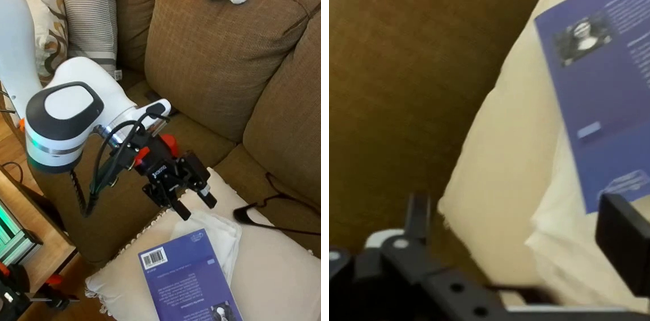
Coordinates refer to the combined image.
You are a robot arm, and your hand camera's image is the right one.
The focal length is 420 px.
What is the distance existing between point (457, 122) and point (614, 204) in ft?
1.70

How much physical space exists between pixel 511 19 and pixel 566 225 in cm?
42.3

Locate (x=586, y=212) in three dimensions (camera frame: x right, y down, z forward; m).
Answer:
(0.049, 0.027, 0.224)

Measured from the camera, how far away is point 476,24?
0.60 metres

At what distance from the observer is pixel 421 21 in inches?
23.02

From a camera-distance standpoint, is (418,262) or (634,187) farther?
(634,187)

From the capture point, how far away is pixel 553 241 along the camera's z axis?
26.4cm

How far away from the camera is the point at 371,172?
66.2cm

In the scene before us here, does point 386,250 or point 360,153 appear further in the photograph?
point 360,153

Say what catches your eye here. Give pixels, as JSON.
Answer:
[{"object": "hanger", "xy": [534, 294]}]

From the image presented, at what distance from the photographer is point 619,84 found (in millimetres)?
263

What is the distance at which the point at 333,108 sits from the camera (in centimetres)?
61.2

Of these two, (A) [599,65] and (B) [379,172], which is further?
(B) [379,172]

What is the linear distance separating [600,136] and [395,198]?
1.666ft

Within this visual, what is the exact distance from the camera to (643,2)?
29.7cm

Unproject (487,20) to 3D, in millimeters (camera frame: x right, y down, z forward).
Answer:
(-4, -199, 600)

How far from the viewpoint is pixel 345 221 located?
0.68 m

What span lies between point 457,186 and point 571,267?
0.766ft
